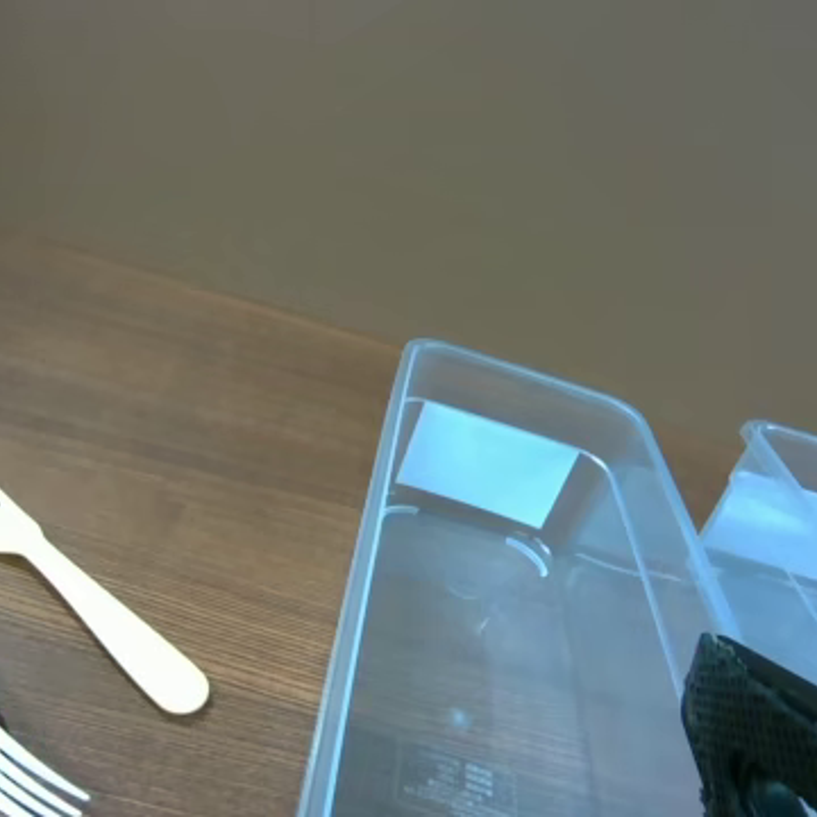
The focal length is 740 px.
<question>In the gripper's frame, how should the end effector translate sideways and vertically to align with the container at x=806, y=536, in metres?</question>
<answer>0.243 meters to the right and 0.153 meters down</answer>
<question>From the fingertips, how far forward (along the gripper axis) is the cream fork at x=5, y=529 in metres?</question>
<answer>0.201 meters</answer>
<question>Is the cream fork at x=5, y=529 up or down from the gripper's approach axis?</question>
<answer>down</answer>
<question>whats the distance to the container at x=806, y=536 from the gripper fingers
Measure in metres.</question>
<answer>0.375 meters</answer>
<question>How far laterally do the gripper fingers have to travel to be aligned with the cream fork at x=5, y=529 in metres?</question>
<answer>0.149 meters to the left</answer>
